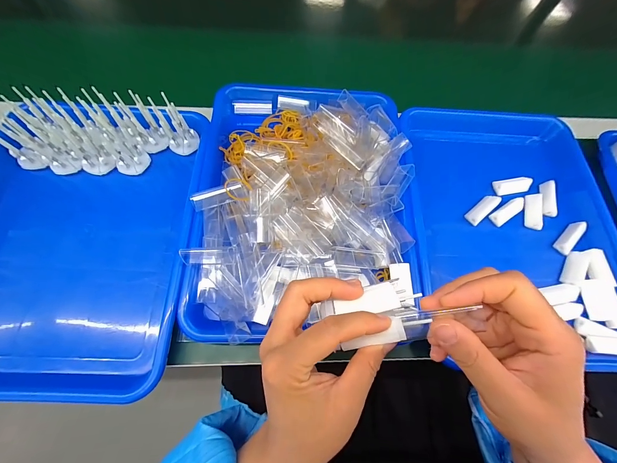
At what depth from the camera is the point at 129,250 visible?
1.052ft

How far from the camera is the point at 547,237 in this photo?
1.179 ft

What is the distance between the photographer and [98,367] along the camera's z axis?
273 millimetres

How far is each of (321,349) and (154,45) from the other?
53.07 inches

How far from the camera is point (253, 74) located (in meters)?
1.301

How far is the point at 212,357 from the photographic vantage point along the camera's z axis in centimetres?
29.4

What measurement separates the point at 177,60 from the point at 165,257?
116.6 centimetres

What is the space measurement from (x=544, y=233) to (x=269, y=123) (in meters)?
0.391

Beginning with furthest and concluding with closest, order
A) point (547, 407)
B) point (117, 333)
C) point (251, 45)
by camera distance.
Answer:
point (251, 45) → point (117, 333) → point (547, 407)

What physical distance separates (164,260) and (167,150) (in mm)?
151

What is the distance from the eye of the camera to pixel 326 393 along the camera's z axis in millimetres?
173

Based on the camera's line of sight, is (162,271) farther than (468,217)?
No

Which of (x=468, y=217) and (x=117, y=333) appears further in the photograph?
(x=468, y=217)

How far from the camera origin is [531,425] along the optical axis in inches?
6.16

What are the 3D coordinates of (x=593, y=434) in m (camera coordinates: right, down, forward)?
(0.515, 0.368, 0.508)

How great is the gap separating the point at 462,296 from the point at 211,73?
1.410 metres

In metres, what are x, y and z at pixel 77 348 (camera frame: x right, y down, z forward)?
(-0.234, 0.119, 0.284)

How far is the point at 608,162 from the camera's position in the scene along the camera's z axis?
15.66 inches

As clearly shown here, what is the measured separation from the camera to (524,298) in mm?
162

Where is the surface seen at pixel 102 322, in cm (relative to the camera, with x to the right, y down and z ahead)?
(-21.1, 9.3, 28.8)

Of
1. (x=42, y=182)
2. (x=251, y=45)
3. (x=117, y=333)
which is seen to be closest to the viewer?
(x=117, y=333)

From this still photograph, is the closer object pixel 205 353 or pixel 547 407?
pixel 547 407

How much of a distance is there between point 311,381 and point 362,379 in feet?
0.117
